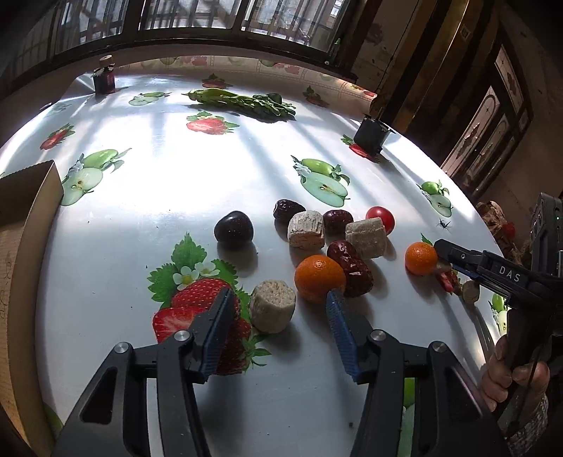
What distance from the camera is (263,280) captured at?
0.142 m

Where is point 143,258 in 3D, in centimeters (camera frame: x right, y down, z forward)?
(-9.1, 1.4, 12.3)

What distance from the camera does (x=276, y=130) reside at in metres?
0.296

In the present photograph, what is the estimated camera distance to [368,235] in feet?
0.510

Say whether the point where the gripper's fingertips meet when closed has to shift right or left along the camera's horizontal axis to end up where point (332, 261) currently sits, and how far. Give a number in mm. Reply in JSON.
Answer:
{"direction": "right", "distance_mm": 32}

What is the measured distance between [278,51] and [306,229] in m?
1.203

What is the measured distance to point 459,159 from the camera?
1904mm

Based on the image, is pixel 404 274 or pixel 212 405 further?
pixel 404 274

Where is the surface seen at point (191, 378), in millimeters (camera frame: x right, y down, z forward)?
(-32, 51, 61)

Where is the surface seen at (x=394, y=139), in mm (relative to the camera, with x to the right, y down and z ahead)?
(289, -249, 455)

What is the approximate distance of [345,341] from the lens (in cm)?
7.9

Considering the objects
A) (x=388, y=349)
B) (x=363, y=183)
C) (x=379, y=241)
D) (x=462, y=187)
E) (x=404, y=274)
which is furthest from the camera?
(x=462, y=187)

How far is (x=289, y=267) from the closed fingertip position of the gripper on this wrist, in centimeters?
2.7

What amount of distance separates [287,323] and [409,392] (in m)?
0.115

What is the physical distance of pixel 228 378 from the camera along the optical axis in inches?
3.80

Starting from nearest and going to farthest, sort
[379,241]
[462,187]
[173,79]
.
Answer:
1. [379,241]
2. [173,79]
3. [462,187]

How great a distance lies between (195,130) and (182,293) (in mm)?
217

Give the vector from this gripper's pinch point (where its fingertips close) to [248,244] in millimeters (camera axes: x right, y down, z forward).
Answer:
(-23, -29, 25)

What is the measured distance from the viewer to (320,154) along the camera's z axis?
0.937 feet

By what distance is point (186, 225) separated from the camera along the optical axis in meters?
0.149

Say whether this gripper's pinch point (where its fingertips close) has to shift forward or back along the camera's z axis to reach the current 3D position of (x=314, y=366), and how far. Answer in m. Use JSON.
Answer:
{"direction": "back", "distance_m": 0.018}

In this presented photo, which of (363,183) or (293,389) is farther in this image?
(363,183)

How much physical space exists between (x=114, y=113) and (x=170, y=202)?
0.886 ft

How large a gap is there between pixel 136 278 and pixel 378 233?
0.572 ft

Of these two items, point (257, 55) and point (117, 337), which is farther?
point (257, 55)

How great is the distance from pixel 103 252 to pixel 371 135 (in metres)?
0.420

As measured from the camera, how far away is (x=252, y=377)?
0.100 m
